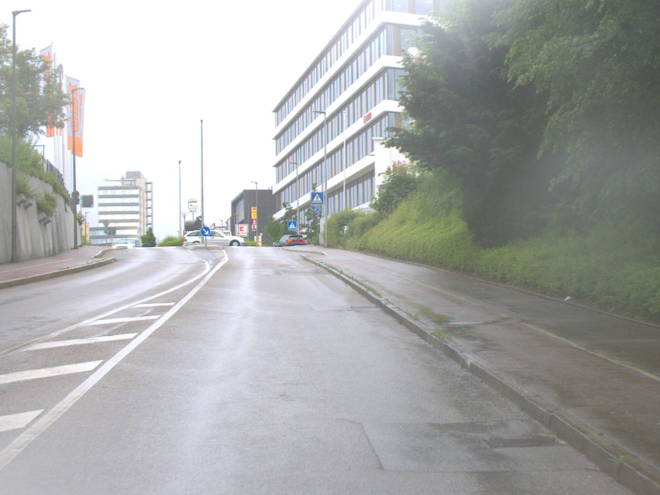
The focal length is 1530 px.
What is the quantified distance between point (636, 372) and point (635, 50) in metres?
10.8

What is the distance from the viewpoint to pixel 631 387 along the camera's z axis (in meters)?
12.8

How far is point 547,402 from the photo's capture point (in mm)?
12144

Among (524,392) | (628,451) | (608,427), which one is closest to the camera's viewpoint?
(628,451)

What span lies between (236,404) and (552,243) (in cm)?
2193

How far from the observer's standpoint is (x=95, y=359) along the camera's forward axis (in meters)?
16.5

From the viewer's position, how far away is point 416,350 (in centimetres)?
1813

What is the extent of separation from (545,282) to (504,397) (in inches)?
641

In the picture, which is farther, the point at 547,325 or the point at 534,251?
the point at 534,251

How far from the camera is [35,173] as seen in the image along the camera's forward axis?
52677 mm

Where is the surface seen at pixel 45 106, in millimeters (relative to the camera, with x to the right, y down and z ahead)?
(-12723, -6270, 68322)

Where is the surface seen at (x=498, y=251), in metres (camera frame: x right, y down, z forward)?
(4.00, 0.11, 36.28)

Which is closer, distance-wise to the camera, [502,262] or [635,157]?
[635,157]

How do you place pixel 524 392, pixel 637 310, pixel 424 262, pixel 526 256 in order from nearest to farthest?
pixel 524 392 → pixel 637 310 → pixel 526 256 → pixel 424 262

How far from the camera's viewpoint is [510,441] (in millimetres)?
10715

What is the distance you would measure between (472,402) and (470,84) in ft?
82.7

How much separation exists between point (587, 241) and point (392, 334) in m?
9.97

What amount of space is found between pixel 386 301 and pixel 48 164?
34.1 meters

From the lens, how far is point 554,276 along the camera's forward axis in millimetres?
28010

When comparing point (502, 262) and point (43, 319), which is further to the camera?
point (502, 262)

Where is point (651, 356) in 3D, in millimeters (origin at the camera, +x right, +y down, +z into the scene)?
(3278, 1106, 15565)

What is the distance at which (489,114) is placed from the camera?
122 feet

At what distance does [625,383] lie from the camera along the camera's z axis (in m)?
13.2
